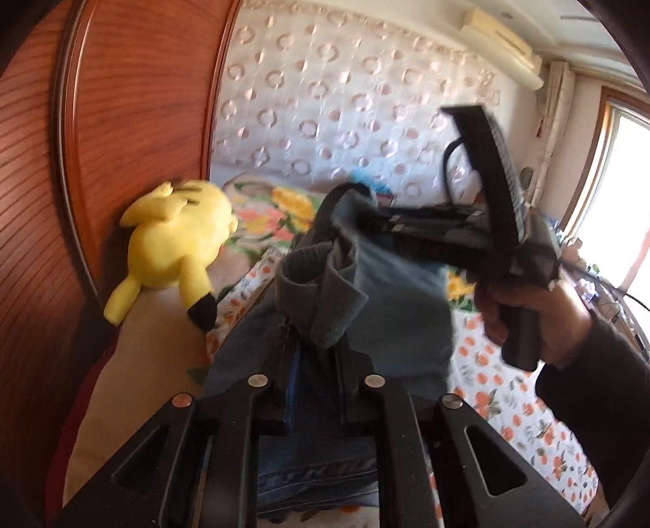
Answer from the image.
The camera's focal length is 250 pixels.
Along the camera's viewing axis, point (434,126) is 1.539 m out.
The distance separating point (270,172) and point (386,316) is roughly 1.893 m.
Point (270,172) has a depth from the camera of 1.818 m.
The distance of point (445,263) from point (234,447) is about 0.166 m.
